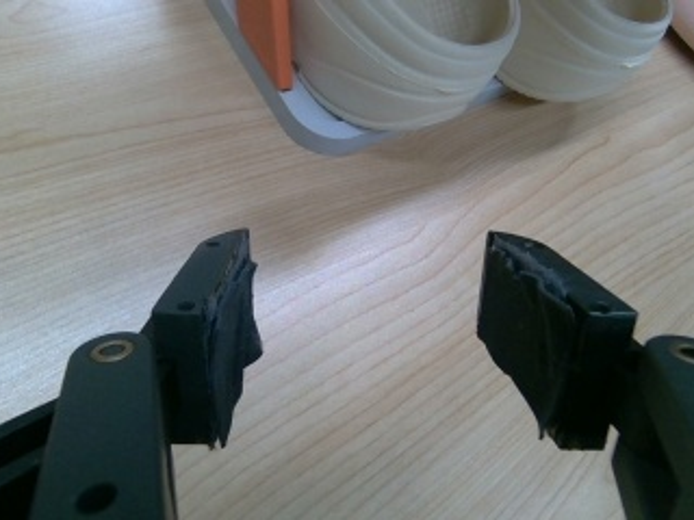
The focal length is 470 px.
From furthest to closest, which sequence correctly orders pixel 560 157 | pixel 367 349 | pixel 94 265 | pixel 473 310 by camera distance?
1. pixel 560 157
2. pixel 473 310
3. pixel 367 349
4. pixel 94 265

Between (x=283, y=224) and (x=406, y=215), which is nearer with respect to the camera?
(x=283, y=224)

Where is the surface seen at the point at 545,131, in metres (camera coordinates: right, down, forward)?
(0.113, -0.073, 0.273)

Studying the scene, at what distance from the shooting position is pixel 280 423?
0.525 feet

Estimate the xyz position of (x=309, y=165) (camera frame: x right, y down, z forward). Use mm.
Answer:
(-17, -41, 205)

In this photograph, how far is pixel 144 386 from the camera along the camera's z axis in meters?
0.061

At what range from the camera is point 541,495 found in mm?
186

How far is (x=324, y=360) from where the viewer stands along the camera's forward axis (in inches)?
6.86

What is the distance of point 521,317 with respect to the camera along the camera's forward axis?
8.9cm

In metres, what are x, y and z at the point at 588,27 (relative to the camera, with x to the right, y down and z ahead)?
(0.109, -0.106, 0.218)

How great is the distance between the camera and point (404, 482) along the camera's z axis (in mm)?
168

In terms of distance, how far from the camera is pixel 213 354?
0.243ft

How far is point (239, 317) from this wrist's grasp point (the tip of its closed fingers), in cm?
3.4

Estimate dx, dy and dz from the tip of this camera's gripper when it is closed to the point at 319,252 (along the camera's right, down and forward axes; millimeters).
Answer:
(-15, -5, 79)

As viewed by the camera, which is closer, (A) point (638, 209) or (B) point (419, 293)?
(B) point (419, 293)

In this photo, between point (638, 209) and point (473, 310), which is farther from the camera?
point (638, 209)

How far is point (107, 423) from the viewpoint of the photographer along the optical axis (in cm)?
5.4

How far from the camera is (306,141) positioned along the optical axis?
0.204 metres

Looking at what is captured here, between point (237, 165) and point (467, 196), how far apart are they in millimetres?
111

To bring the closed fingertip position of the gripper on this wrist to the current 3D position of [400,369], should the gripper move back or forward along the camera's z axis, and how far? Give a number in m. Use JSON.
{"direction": "forward", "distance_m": 0.072}

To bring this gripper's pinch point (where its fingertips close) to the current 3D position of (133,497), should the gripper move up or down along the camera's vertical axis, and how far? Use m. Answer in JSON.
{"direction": "down", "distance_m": 0.022}

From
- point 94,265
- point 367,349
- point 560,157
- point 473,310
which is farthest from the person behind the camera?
point 560,157

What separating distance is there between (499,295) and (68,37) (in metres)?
0.198

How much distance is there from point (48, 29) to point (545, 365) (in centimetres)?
21.8

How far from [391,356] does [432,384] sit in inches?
0.79

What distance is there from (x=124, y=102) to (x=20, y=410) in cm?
12.0

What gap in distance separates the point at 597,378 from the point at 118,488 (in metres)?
0.070
